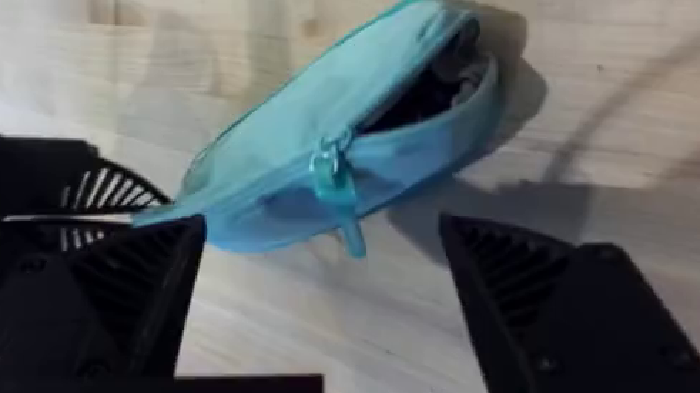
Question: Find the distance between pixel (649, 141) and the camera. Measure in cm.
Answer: 23 cm

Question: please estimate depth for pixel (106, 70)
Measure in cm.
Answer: 43 cm

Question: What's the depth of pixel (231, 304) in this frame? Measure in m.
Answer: 0.40 m

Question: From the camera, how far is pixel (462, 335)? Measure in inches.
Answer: 12 in

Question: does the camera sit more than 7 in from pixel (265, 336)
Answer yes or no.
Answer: yes

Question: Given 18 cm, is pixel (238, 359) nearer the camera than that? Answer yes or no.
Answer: no

